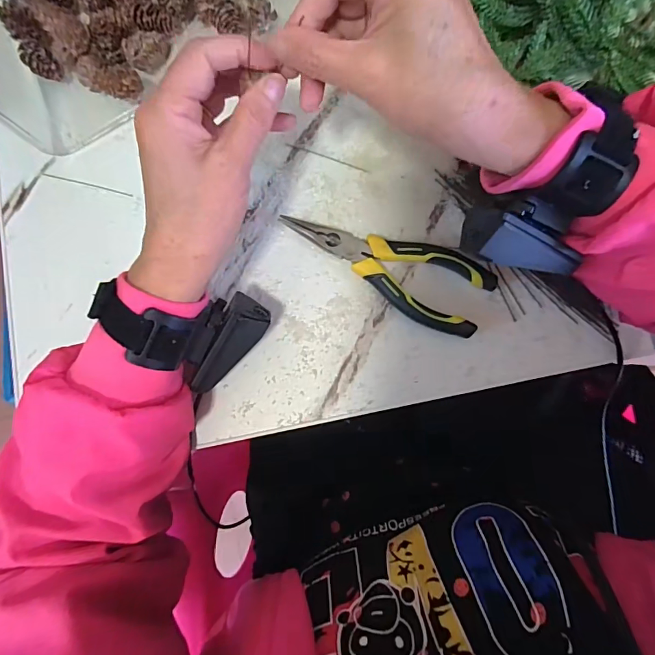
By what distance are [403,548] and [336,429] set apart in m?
0.20

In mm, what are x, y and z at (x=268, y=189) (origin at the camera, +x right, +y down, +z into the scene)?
(-46, -109, 330)

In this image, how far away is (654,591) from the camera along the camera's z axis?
19.1 cm

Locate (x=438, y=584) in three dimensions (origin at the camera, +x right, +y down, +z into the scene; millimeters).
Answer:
(66, 151, 258)

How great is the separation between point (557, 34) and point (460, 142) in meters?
0.16

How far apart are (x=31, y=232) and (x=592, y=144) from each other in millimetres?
404

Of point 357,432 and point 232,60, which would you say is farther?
point 357,432

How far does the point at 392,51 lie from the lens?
0.18 metres

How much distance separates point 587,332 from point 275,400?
0.23 metres

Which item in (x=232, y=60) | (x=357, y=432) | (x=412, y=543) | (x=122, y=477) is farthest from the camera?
(x=357, y=432)

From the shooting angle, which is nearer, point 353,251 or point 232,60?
point 232,60

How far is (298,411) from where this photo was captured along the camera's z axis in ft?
1.03

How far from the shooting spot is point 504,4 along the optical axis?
267 mm

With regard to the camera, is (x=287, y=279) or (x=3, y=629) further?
(x=287, y=279)

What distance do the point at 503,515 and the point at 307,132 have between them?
0.31 m

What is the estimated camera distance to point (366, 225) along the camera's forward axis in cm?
32.1

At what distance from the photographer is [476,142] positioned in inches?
7.92

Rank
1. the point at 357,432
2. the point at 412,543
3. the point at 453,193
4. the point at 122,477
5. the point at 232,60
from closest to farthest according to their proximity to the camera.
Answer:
1. the point at 232,60
2. the point at 122,477
3. the point at 412,543
4. the point at 453,193
5. the point at 357,432

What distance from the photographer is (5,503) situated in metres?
0.25

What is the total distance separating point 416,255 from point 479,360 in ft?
0.29

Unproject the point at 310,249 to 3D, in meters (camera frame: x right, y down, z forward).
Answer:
(-0.013, -0.060, 0.323)

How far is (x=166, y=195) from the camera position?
21.7cm

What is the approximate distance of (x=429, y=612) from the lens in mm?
245
